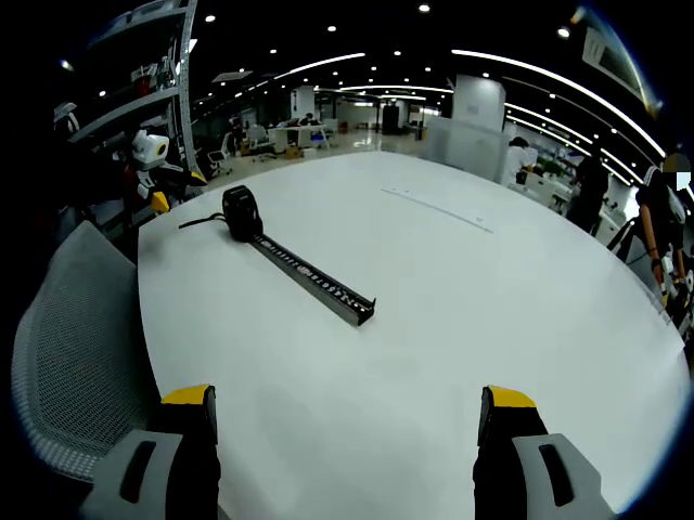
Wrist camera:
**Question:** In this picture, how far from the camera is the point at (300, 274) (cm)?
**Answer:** 27.7 cm

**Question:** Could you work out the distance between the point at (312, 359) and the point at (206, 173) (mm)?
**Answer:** 4058 mm

